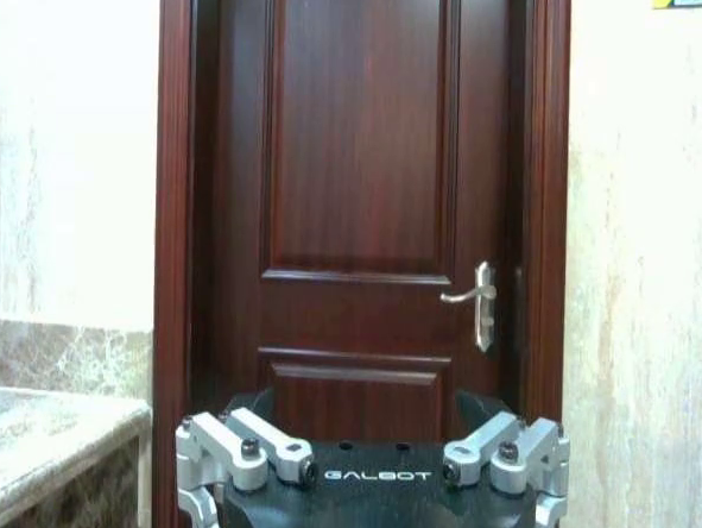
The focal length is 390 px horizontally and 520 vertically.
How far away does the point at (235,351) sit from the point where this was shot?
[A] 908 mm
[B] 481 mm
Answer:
A
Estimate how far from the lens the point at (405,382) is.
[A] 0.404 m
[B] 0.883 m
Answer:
B
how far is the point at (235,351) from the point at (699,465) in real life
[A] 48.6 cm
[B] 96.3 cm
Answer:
B
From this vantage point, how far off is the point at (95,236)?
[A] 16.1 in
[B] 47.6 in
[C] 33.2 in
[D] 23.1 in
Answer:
C
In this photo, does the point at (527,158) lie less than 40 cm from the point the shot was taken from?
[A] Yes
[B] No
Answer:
B
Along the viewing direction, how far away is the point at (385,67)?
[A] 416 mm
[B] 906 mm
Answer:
B
